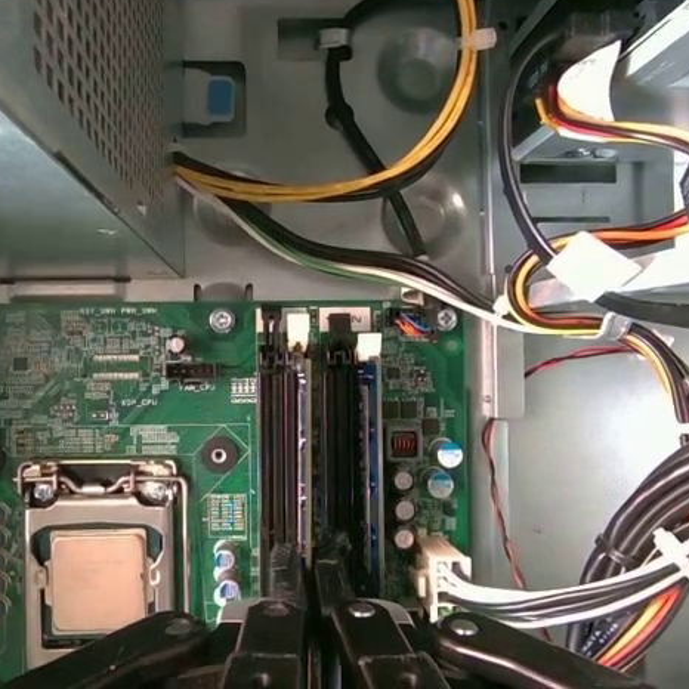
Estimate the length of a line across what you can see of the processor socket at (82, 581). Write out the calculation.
Actual size ≈ 3.1 cm
Endpoints: (46, 581), (147, 581)
Apparent size = 147 − 46 = 101 px
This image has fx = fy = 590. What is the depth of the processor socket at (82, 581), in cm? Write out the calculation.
Depth = focal length × actual size ÷ apparent size = 590 × 3.1 ÷ 101 = 18.1 cm
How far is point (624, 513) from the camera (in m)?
0.146
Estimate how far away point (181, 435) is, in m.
0.187
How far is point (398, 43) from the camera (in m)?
0.201
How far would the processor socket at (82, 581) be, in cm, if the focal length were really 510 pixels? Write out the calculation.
Depth = focal length × actual size ÷ apparent size = 510 × 3.1 ÷ 101 = 15.7 cm
